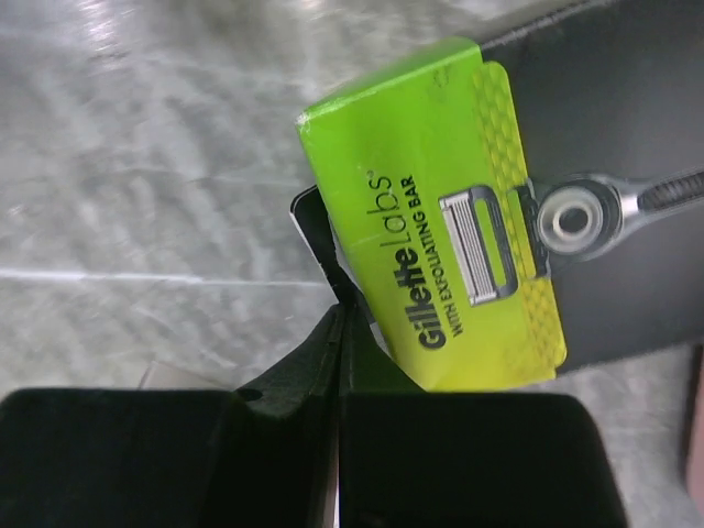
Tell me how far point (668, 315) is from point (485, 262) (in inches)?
2.25

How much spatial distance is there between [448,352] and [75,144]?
0.137 metres

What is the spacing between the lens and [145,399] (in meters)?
0.033

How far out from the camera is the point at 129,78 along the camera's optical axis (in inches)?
5.35

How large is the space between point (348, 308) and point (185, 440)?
106mm

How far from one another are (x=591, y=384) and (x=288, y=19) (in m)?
0.214

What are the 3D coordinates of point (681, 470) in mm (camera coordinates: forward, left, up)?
(256, -193, -125)

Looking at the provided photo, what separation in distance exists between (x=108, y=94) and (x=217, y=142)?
0.117 ft

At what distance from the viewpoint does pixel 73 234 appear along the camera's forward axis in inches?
5.95

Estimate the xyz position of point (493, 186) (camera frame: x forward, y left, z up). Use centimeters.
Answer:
(10.6, -3.3, 1.9)

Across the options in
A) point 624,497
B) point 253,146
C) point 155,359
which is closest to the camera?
point 253,146

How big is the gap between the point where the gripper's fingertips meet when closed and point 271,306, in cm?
3.9

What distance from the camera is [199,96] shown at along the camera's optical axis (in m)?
0.141

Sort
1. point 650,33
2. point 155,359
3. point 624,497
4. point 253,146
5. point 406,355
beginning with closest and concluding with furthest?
point 650,33, point 406,355, point 253,146, point 155,359, point 624,497

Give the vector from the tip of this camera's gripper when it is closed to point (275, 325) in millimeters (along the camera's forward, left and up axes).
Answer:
(28, 29, -7)

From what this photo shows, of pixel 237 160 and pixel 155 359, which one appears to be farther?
pixel 155 359

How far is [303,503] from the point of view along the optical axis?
2.54 inches

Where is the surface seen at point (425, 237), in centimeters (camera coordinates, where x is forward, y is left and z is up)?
(11.3, -1.7, 0.6)

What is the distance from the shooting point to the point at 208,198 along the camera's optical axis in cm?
15.4

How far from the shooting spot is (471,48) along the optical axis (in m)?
0.093

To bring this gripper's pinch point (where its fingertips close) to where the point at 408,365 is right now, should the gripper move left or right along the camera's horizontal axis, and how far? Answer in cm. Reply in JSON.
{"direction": "right", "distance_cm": 2.0}

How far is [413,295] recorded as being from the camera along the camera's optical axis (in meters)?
0.120

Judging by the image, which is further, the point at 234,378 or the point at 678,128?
the point at 234,378

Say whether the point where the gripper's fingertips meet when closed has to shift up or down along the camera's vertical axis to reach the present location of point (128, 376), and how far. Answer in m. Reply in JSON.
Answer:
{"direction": "down", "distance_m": 0.028}

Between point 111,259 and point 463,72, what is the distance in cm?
13.5

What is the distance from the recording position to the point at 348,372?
8.7cm

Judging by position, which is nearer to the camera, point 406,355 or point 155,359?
point 406,355
